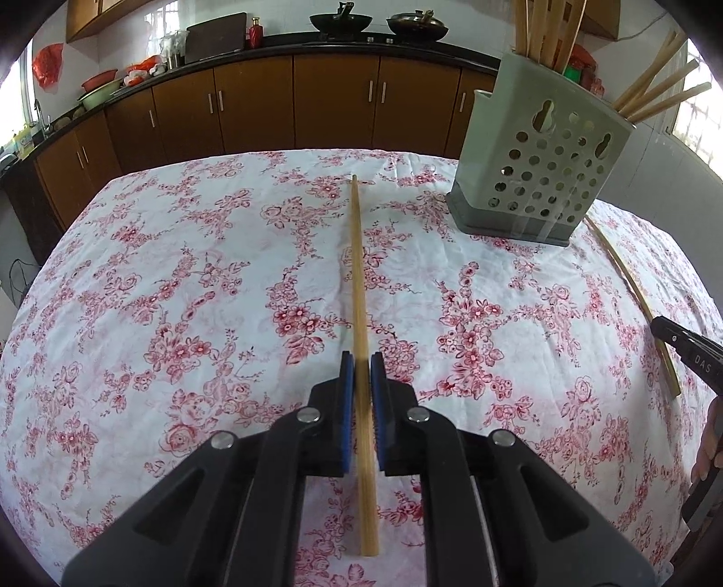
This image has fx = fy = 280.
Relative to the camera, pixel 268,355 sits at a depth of 5.0 in.
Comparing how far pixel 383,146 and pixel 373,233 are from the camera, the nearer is pixel 373,233.
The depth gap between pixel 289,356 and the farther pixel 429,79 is 31.5 in.
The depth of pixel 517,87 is 4.2 in.
